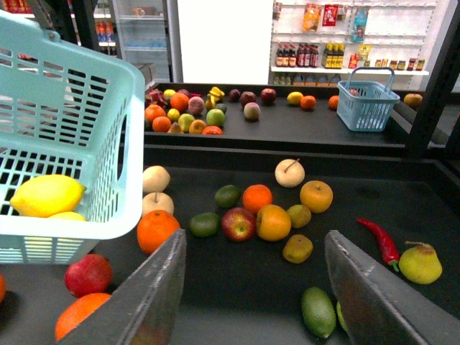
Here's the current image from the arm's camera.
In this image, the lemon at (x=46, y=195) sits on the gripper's left.
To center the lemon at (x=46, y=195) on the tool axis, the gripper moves 282 mm to the left and 167 mm down.
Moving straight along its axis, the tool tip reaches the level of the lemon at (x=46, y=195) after 274 mm.
